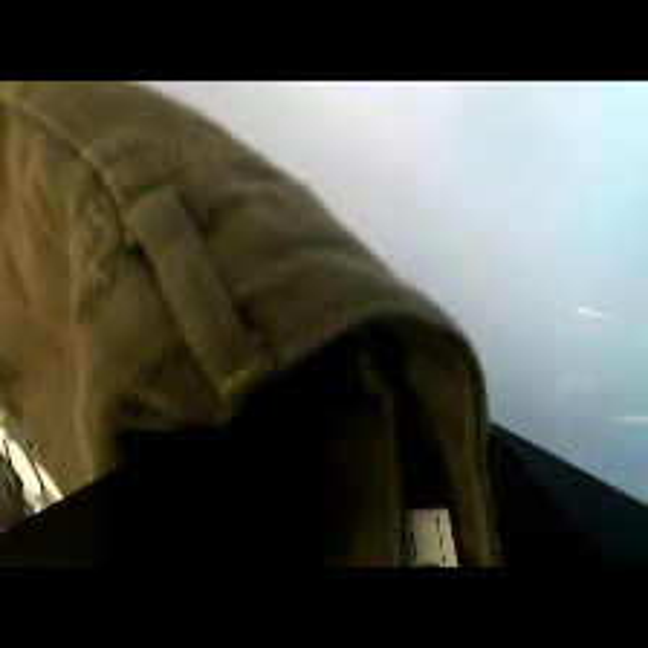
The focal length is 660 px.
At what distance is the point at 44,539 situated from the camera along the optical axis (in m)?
0.104

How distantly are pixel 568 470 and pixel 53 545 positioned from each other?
9.8 cm

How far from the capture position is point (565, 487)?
12.4 cm

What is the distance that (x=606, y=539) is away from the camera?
0.351 ft

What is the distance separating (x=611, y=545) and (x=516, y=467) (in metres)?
0.033

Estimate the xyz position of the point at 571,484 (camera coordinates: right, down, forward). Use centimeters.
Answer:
(5.5, 2.4, 12.6)

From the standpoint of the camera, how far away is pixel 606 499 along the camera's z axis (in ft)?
0.391

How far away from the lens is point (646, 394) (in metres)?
0.137

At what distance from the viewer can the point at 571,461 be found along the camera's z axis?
0.504 ft

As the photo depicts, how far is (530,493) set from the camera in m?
0.131

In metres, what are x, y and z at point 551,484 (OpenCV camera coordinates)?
(0.052, 0.024, 0.127)

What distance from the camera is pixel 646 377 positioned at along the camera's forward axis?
0.443 feet

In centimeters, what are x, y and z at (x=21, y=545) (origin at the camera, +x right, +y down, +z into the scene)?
(-4.0, 2.9, 10.3)

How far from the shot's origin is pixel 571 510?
0.118 m
